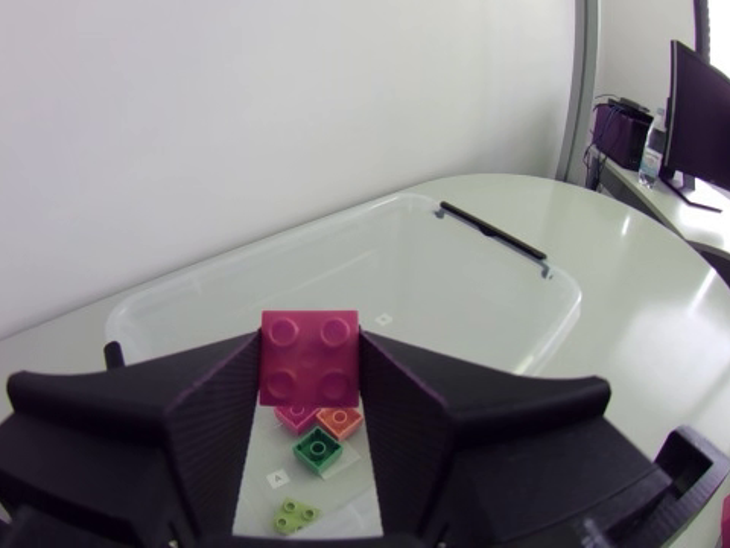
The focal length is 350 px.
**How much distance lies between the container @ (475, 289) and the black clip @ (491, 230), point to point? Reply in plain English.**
Taking depth into account, the container @ (475, 289) and the black clip @ (491, 230) are 0.059 meters apart.

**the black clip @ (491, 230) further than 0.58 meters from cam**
Nope

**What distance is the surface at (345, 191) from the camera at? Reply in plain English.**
The z-distance from the camera to the surface at (345, 191) is 0.656 meters.

